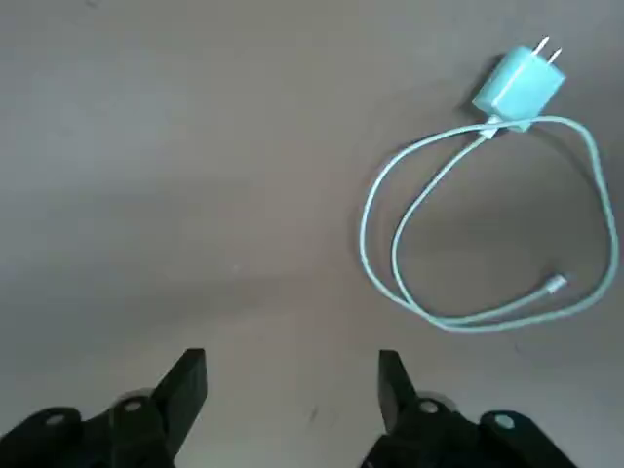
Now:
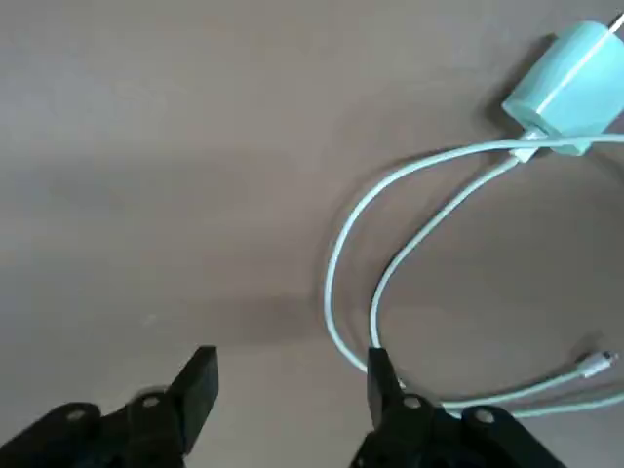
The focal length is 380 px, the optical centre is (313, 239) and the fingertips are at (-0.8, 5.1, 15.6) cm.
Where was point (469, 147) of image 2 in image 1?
[451, 131]
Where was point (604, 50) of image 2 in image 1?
[533, 64]
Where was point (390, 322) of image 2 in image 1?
[407, 259]
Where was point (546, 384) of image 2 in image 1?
[525, 299]
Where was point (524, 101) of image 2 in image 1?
[485, 99]
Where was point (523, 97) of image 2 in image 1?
[484, 96]
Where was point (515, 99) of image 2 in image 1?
[479, 98]
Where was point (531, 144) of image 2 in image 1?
[493, 126]
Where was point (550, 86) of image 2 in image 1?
[499, 88]
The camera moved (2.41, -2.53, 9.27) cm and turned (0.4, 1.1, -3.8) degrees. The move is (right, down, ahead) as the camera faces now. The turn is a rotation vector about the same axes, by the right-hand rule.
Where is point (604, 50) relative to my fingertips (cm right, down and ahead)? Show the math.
Match in image 1: (533, 64)
Lens distortion: small
Without the rotation = (533, 64) rotated by (-0.4, -1.1, 3.8) degrees = (534, 84)
Parallax in x = 534 - 604 = -70 px
Pixels from centre = 534 - 313 = 221 px
Depth = (focal length * move right - pixels from centre * move ahead) / parallax = (380 * 2.41 - 221 * 9.27) / (-70) = (915.8 - 2048.67) / (-70) = -1132.87 / (-70) = 16.2 cm
Right of the camera ~ 12.6 cm
Down from the camera ~ -8.2 cm
From the fingertips = (right, down, depth) - fingertips = (12.6, -8.2, 16.2) - (-0.8, 5.1, 15.6) = (13.4, -13.3, 0.6) cm
Between the fingers? no
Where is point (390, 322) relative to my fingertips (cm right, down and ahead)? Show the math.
Match in image 1: (407, 259)
Lens distortion: small
Without the rotation = (407, 259) rotated by (-0.4, -1.1, 3.8) degrees = (398, 267)
Parallax in y = 267 - 322 = -55 px
Pixels from centre = 267 - 239 = 28 px
Depth = (focal length * move down - pixels from centre * move ahead) / parallax = (380 * (-2.53) - 28 * 9.27) / (-55) = (-961.4 - 259.56) / (-55) = -1220.96 / (-55) = 22.2 cm
Right of the camera = (x - centre x) * depth / focal length = (390 - 313) * 22.2 / 380 = 4.5 cm
Down from the camera = (y - centre y) * depth / focal length = (322 - 239) * 22.2 / 380 = 4.8 cm
From the fingertips = (right, down, depth) - fingertips = (4.5, 4.8, 22.2) - (-0.8, 5.1, 15.6) = (5.3, -0.3, 6.6) cm
Between the fingers? no
